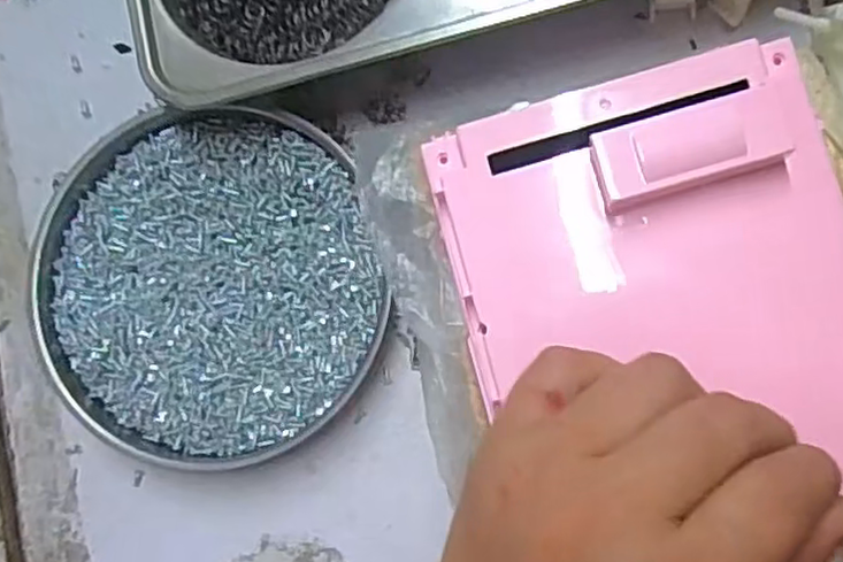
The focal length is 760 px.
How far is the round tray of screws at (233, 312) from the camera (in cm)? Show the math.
Endpoints: (215, 106), (215, 471)
Actual span ≈ 14.1 cm
Span in the image = 471 - 106 = 365 px
Distance = focal length × actual span / span in the image = 760 × 14.1 / 365 = 29.4 cm
